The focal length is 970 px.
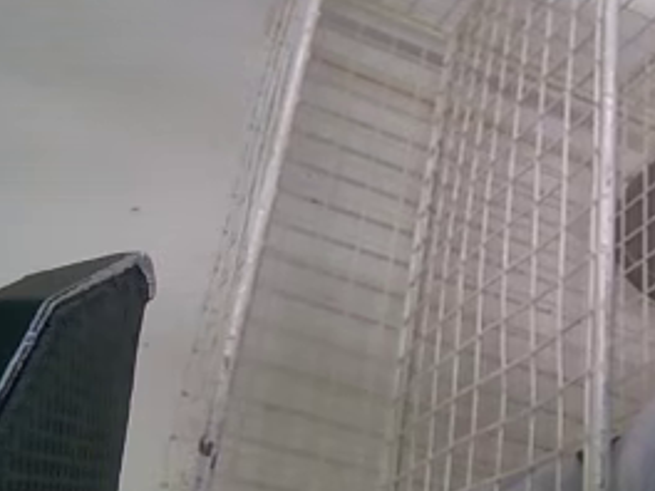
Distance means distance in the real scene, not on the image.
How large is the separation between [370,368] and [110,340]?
0.671 ft

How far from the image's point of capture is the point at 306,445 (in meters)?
0.274

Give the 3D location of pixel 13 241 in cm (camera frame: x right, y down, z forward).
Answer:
(-8.6, -0.1, 27.4)

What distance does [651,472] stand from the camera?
156 millimetres

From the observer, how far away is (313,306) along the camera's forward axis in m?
0.294

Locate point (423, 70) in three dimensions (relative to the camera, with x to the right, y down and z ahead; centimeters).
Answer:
(3.5, -6.2, 34.5)

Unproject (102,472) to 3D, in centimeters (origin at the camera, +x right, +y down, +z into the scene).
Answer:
(-2.0, 2.1, 9.0)

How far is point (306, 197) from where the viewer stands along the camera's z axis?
31.0 cm

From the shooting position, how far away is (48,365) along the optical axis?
0.247ft

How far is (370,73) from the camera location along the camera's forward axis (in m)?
0.337

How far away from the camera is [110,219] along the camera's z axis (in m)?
0.286

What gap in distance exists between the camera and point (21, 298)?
0.079 m

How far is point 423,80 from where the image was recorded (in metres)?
0.343
